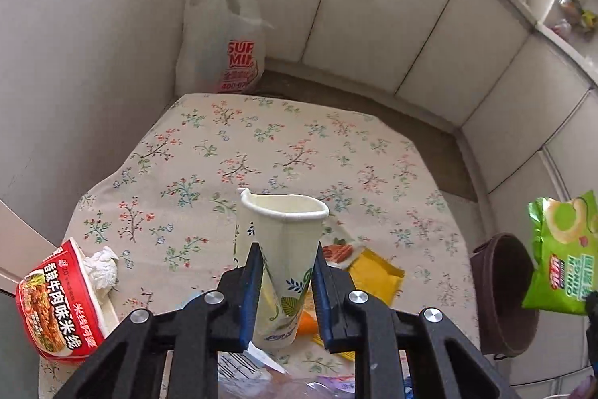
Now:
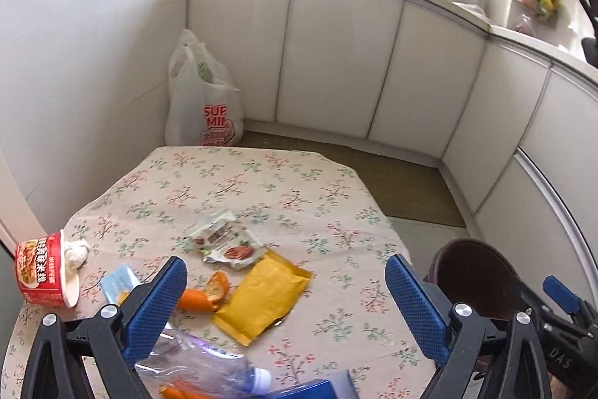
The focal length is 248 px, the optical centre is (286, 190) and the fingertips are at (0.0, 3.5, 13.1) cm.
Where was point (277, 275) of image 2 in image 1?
[375, 277]
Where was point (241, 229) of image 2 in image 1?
[335, 223]
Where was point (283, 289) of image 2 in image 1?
[382, 292]
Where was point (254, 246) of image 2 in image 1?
[352, 245]
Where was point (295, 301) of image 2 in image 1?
[390, 302]
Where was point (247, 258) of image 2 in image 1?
[345, 260]
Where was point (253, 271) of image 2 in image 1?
[352, 275]
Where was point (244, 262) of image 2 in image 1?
[342, 265]
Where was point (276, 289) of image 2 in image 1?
[377, 293]
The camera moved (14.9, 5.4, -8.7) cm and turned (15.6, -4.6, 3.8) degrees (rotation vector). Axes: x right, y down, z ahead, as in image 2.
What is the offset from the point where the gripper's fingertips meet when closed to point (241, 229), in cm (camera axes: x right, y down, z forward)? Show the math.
Same point in image 1: (335, 223)
Lens distortion: small
Corrected for the turn = (335, 223) rotated by (-15.6, 4.6, -3.8) degrees = (366, 293)
Disparity in x = 366 - 241 = 125 px
Pixels from centre = 366 - 286 = 80 px
Depth = (focal length × move right - pixels from centre × move ahead) / disparity = (248 × 14.9 - 80 × (-8.7)) / 125 = (3695.2 - (-696)) / 125 = 4391.2 / 125 = 35.1 cm
Right of the camera ≈ -6.6 cm
Down from the camera ≈ 5.5 cm
From the fingertips = (right, down, depth) - fingertips = (-6.6, 5.5, 35.1) - (0.0, 3.5, 13.1) = (-6.6, 2.0, 22.0) cm
Between the fingers? no
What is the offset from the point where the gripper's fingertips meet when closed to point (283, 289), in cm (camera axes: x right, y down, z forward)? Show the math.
Same point in image 1: (382, 292)
Lens distortion: too large to triangulate
Depth by eye ≈ 29.6 cm
Right of the camera ≈ -0.4 cm
Down from the camera ≈ 12.4 cm
From the fingertips = (right, down, depth) - fingertips = (-0.4, 12.4, 29.6) - (0.0, 3.5, 13.1) = (-0.4, 8.9, 16.5) cm
Between the fingers? no
